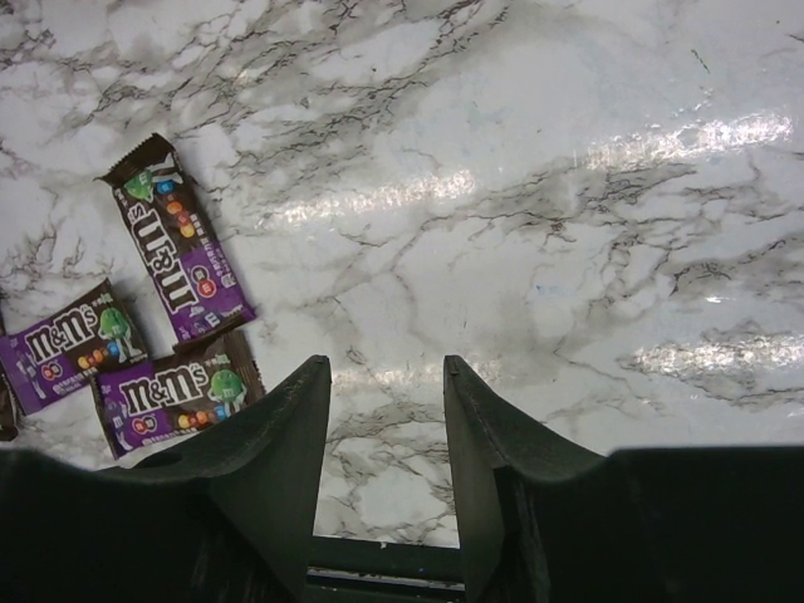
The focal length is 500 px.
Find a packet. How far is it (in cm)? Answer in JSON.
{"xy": [166, 220], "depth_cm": 30.3}
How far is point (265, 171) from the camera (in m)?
0.299
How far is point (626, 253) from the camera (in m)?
0.246
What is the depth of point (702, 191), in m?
0.231
